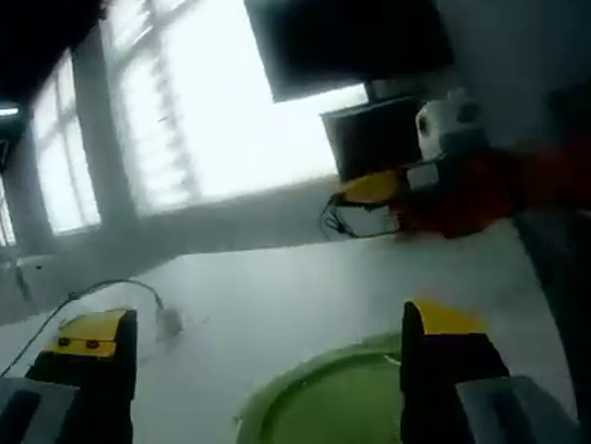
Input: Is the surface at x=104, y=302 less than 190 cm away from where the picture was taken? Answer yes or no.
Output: Yes
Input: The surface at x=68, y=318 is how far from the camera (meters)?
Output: Approximately 0.680 m.
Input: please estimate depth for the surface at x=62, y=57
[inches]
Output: Somewhere near 88.9 in.
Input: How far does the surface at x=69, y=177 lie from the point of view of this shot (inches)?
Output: The camera is 102.9 in from the surface at x=69, y=177.
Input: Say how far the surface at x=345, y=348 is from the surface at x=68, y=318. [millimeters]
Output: It comes to 799 mm.
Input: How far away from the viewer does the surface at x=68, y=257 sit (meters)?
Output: Roughly 3.079 m.
